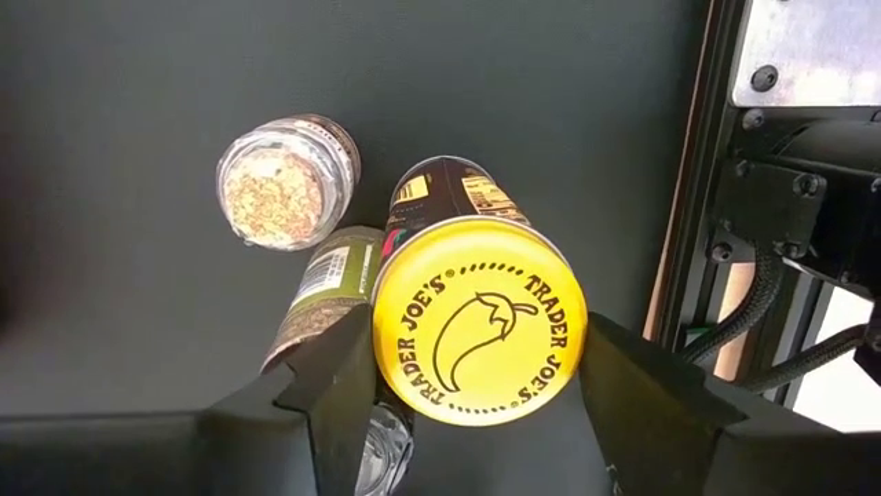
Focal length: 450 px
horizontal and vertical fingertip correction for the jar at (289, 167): 5.6 cm to the left, then 3.2 cm up
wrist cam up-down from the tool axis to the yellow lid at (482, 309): 0.9 cm up
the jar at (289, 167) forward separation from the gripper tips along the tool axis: 3.7 cm
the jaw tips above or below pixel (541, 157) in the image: below
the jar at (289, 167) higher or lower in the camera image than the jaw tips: higher
